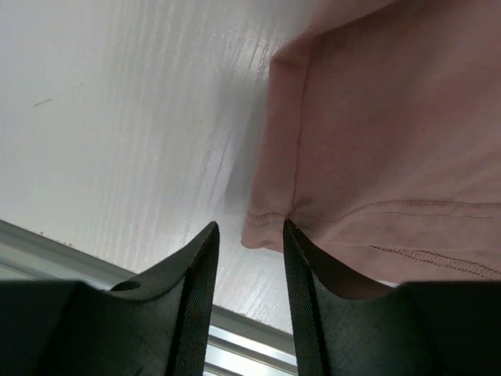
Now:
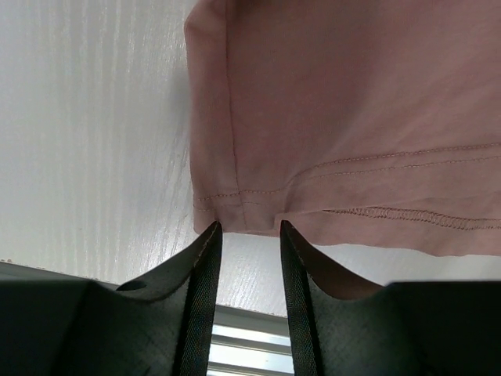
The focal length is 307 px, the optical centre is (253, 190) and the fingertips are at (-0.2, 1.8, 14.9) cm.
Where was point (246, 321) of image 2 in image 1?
[258, 334]
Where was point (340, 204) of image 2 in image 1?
[387, 243]
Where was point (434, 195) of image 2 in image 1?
[487, 249]
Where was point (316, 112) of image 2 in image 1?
[381, 153]
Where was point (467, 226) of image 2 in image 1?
out of view
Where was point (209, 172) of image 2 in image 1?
[268, 193]
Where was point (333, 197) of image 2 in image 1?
[382, 234]
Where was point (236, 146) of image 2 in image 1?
[297, 174]
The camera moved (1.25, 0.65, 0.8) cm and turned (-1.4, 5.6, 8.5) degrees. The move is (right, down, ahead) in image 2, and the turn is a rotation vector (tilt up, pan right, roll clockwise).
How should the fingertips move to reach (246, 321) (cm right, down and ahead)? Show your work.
Same point in image 1: (258, 334)
Lens distortion: small
With the camera's turn undone = (258, 334) rotated by (1.4, -5.6, -8.5) degrees = (249, 325)
Parallax in y = 325 - 321 = 4 px, too small to triangulate
Depth by eye ≈ 19.6 cm
Right of the camera = (x - centre x) * depth / focal length = (246 - 253) * 19.6 / 307 = -0.4 cm
Down from the camera = (y - centre y) * depth / focal length = (321 - 190) * 19.6 / 307 = 8.4 cm
From the fingertips = (right, down, depth) - fingertips = (-0.4, 8.4, 19.6) - (-0.2, 1.8, 14.9) = (-0.2, 6.6, 4.7) cm
Between the fingers? no
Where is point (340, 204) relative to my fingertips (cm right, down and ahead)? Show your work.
Same point in image 1: (387, 243)
Lens distortion: small, but the point shifts too little to triangulate reliably
Depth by eye ≈ 15.4 cm
Right of the camera = (x - centre x) * depth / focal length = (340 - 253) * 15.4 / 307 = 4.4 cm
Down from the camera = (y - centre y) * depth / focal length = (204 - 190) * 15.4 / 307 = 0.7 cm
From the fingertips = (right, down, depth) - fingertips = (4.4, 0.7, 15.4) - (-0.2, 1.8, 14.9) = (4.6, -1.1, 0.5) cm
Between the fingers? maybe
